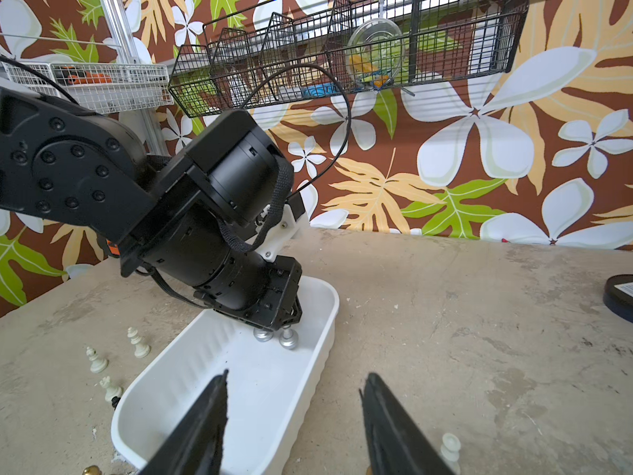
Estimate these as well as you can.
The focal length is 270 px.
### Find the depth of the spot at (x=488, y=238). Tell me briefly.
The depth at the spot at (x=488, y=238) is 58.6 cm.

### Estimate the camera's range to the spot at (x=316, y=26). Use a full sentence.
Judging by eye, the spot at (x=316, y=26) is 49.0 cm from the camera.

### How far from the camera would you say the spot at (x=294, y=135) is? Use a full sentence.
The spot at (x=294, y=135) appears at a camera distance of 63.5 cm.

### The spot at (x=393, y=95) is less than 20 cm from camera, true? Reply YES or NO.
NO

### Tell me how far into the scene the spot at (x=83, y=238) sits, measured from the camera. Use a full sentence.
From where the picture was taken, the spot at (x=83, y=238) is about 62.6 cm away.

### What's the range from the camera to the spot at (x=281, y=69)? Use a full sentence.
The distance from the camera to the spot at (x=281, y=69) is 52.2 cm.

